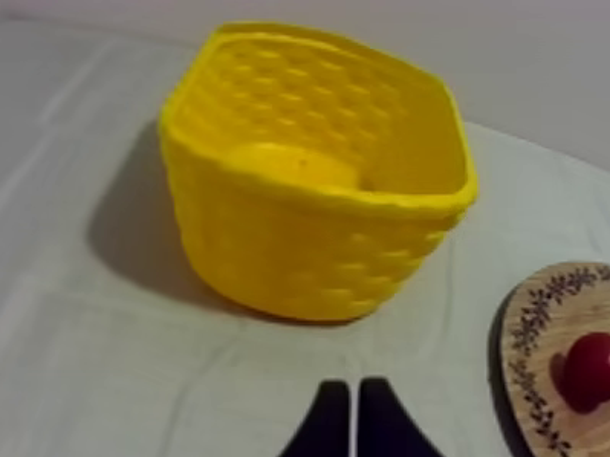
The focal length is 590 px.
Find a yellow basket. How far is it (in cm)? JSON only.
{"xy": [332, 222], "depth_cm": 31.4}
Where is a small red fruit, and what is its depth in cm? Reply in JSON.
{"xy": [597, 367], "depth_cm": 38.3}
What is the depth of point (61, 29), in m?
0.608
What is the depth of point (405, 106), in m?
0.478
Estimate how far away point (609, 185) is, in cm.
69.5
